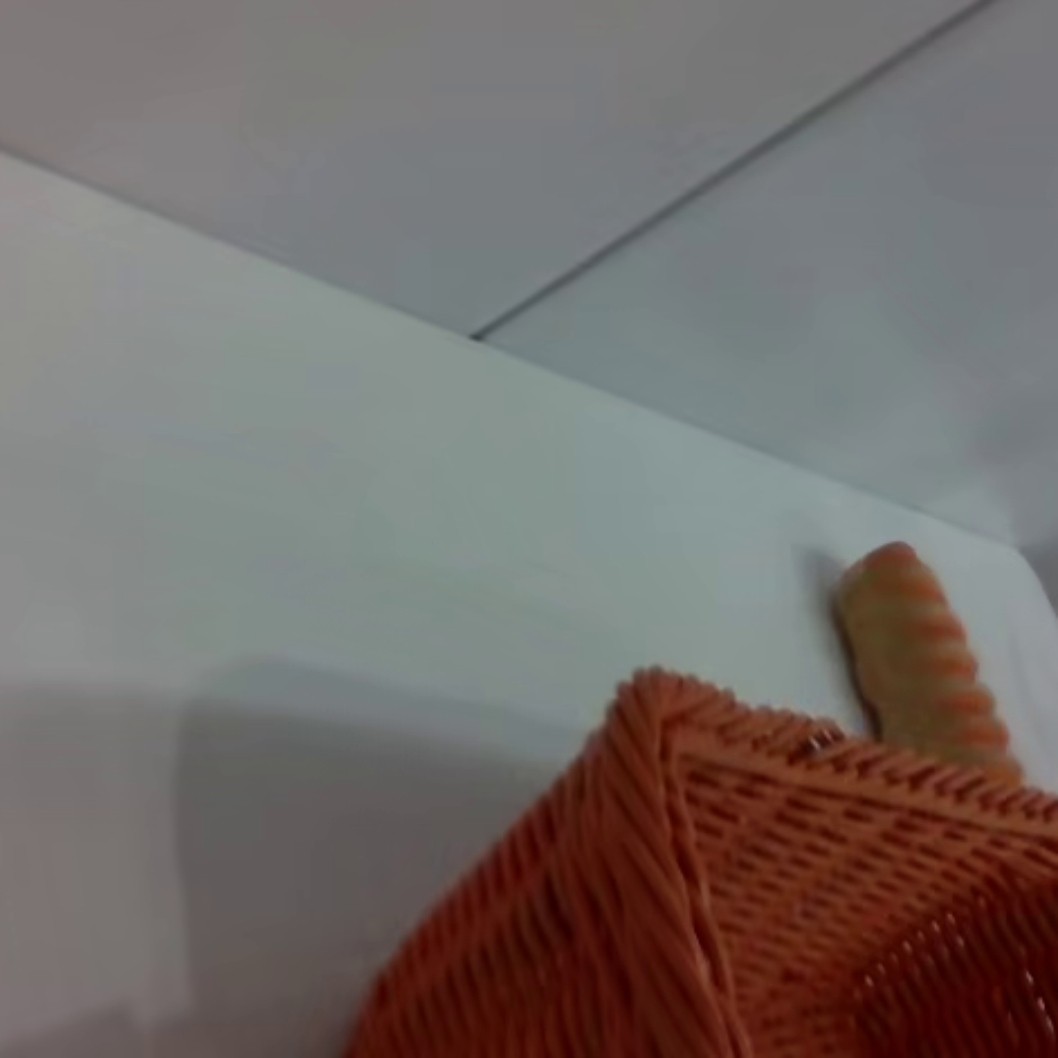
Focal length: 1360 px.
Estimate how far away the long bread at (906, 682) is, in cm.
54.9
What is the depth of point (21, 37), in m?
0.288
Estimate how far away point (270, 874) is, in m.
0.279
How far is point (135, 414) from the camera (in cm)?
31.1
